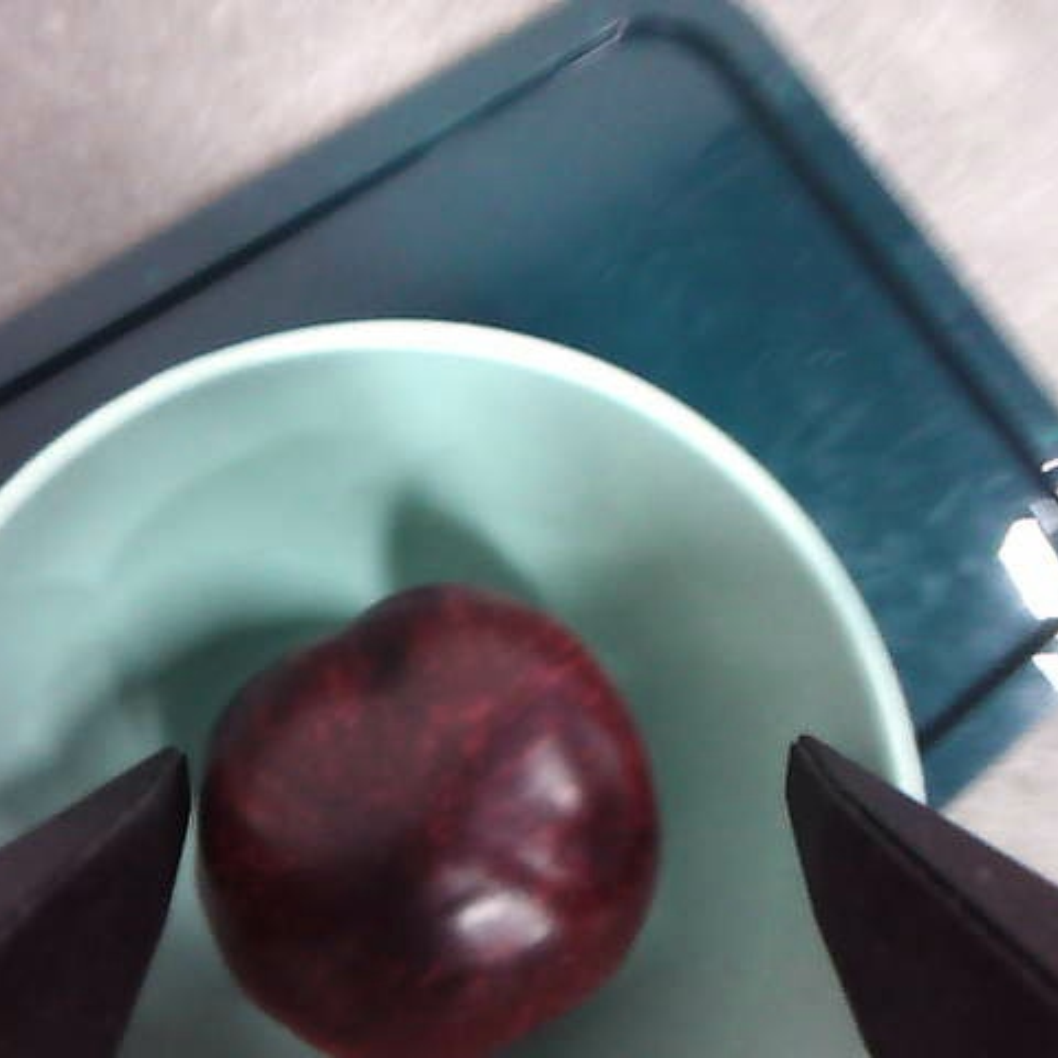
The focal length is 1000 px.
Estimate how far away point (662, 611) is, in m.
0.154
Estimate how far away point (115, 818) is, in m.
0.102
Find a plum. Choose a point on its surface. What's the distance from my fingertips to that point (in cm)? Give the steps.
Where the fingertips would meet: at (500, 770), depth ≈ 12.3 cm
Plum: at (428, 816), depth ≈ 11.1 cm
Forward = object depth − fingertip depth = 11.1 − 12.3 = -1.2 cm
Right of the fingertips ≈ -0.8 cm
Down from the fingertips ≈ 0.2 cm
Straight-line distance = √(forward² + right² + down²) = √((-1.2)² + (-0.8)² + 0.2²) = 1.5 cm
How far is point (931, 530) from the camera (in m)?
0.193
